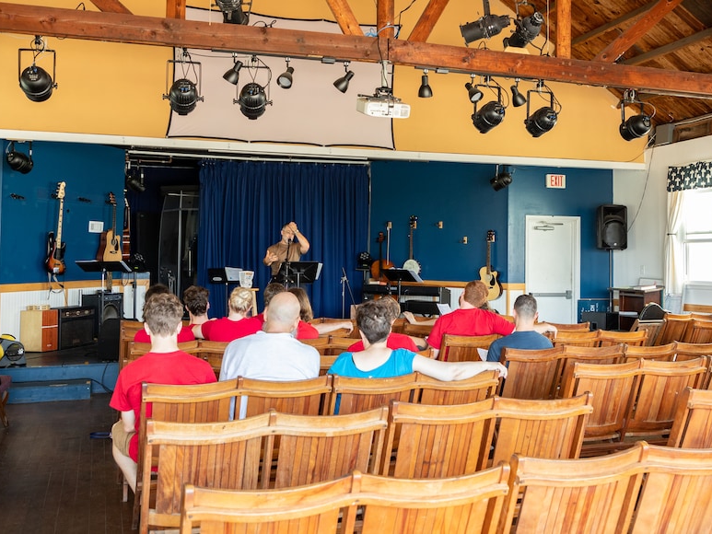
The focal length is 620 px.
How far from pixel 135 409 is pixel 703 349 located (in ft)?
11.3

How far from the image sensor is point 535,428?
8.03ft

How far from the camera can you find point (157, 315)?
9.36 ft

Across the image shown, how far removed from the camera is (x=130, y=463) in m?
2.80

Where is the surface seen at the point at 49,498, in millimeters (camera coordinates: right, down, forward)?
(-1716, 1299, 3513)

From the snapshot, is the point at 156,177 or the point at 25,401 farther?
the point at 156,177

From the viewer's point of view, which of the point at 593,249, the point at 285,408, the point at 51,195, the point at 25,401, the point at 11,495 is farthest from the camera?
the point at 593,249

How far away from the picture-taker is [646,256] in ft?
32.7

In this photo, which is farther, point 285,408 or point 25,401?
point 25,401

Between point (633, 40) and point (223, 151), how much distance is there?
5515 mm

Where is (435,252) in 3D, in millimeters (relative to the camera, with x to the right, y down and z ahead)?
(1301, -233, 10030)

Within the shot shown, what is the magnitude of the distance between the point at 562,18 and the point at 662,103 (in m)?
4.10

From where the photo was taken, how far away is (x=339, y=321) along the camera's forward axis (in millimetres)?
5493

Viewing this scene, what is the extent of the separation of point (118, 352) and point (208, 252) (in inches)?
119

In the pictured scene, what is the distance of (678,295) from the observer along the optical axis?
30.5ft

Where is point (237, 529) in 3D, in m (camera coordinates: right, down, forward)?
(-0.29, 0.64, 1.51)

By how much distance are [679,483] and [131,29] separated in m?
5.49

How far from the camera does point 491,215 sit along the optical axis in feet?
32.6

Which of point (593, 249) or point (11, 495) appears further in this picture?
point (593, 249)

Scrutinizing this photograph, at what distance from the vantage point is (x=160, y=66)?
866 cm

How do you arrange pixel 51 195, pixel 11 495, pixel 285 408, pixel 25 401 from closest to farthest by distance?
1. pixel 285 408
2. pixel 11 495
3. pixel 25 401
4. pixel 51 195

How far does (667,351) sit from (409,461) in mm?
2270

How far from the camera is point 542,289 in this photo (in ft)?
33.1
